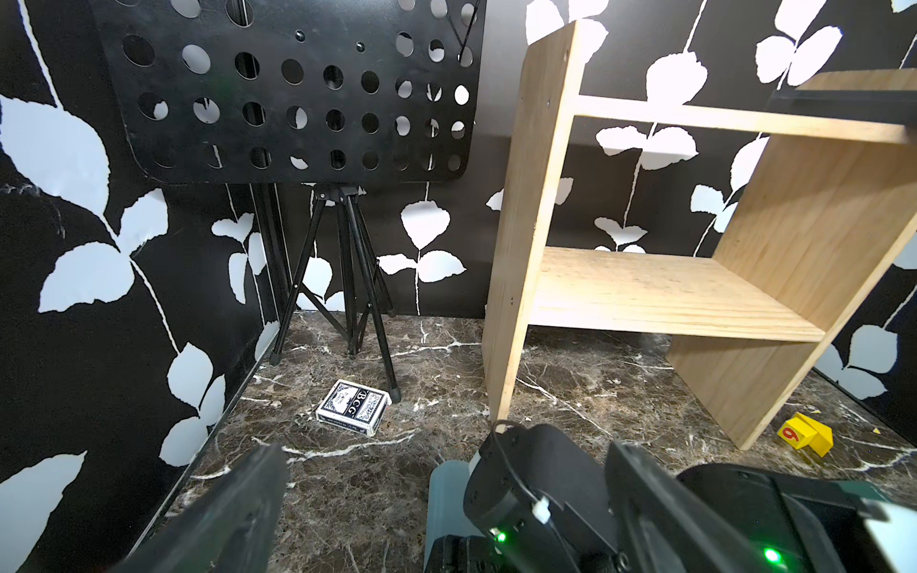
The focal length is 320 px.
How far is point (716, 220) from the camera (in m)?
0.685
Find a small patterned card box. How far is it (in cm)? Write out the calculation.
Location: (352, 406)
Edge pixels: (324, 398), (382, 415)
Span in pixels = √((382 - 324)² + (415 - 398)²) = 60 px
Physical span ≈ 9.4 cm
Depth = focal length × physical span / span in pixels = 320 × 9.4 / 60 = 50.1 cm
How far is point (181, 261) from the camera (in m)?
0.440
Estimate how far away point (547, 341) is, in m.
0.684
